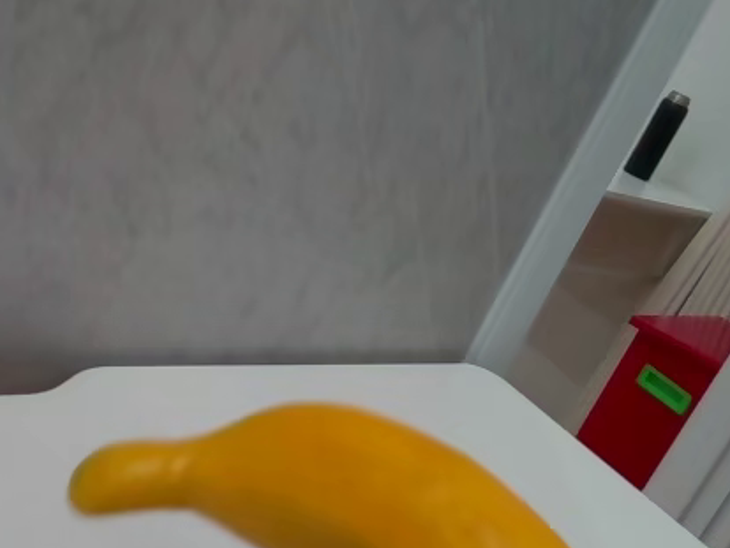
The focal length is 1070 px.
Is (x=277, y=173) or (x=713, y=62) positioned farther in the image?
(x=713, y=62)

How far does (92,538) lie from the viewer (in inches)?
16.57

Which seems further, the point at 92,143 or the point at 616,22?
the point at 616,22

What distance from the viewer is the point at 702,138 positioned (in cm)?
260.9

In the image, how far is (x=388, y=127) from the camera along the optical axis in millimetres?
607

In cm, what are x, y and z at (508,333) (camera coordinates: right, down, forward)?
(10.7, 4.5, 80.2)

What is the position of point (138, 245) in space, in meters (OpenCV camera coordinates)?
(-0.113, -0.014, 0.534)

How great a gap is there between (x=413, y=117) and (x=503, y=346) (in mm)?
253

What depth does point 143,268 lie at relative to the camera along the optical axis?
0.545 m

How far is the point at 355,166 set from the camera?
0.609 m

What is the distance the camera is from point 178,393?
563 millimetres

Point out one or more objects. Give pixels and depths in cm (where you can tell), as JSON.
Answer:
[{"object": "red box", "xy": [655, 390], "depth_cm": 224.2}, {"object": "banana", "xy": [404, 531]}]

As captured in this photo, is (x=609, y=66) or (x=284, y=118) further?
(x=609, y=66)

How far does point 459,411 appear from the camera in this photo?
2.249 ft

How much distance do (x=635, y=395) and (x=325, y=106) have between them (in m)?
1.849

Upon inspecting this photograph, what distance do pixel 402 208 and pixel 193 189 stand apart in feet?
0.538

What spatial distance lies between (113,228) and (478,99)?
0.799 ft

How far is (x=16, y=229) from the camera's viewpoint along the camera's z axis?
18.83 inches
